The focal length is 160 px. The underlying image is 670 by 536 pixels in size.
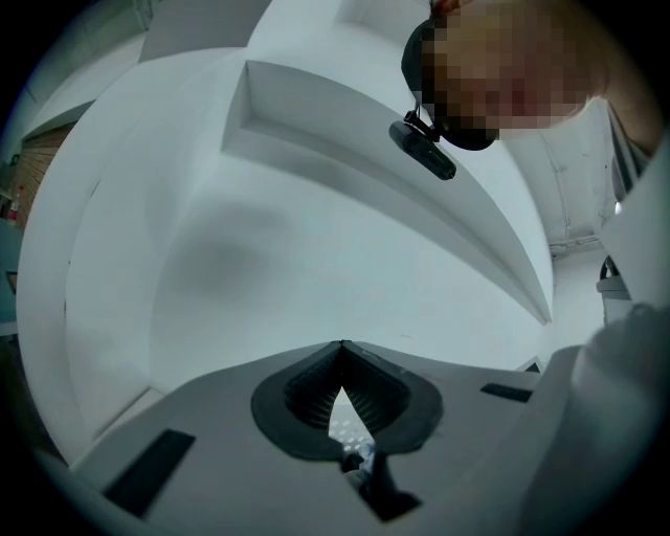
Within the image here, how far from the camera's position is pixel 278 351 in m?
0.274

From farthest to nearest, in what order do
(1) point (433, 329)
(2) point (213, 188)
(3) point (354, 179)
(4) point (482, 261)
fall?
(4) point (482, 261) → (1) point (433, 329) → (3) point (354, 179) → (2) point (213, 188)

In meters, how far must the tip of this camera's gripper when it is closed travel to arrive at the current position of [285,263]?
0.223

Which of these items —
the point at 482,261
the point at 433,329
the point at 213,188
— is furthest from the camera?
the point at 482,261

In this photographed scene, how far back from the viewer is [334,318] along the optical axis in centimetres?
31.6

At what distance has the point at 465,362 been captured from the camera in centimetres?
45.6

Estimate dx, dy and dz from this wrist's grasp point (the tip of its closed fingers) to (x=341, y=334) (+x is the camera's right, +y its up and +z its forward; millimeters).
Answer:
(1, -92, 207)

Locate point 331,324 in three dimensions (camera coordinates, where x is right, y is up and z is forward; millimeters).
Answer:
(-13, -120, 312)

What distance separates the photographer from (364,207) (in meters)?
0.365

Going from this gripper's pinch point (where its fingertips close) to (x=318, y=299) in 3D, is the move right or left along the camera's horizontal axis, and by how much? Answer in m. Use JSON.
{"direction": "left", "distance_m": 0.045}

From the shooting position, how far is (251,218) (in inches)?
11.09

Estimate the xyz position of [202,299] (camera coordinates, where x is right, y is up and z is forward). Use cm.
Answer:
(-25.0, -6.4, 23.8)

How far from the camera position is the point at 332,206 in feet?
1.111

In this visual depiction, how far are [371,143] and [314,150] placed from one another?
0.141 m

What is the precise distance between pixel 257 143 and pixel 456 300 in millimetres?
733

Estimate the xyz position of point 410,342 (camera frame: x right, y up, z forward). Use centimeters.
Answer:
(19.4, -20.5, 37.3)

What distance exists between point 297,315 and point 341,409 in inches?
10.35

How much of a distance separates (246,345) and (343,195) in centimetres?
38.0

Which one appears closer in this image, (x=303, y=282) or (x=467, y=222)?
(x=303, y=282)

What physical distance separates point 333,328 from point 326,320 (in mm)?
23

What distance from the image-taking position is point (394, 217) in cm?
39.1

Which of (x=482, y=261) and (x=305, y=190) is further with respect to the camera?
(x=482, y=261)

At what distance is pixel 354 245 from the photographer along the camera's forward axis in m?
0.346

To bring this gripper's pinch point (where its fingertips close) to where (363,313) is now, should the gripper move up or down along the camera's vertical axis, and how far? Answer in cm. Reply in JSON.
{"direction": "down", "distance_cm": 5.3}

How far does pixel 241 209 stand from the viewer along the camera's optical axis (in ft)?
0.905

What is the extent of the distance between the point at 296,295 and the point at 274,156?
0.315 metres

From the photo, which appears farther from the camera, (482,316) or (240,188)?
(482,316)
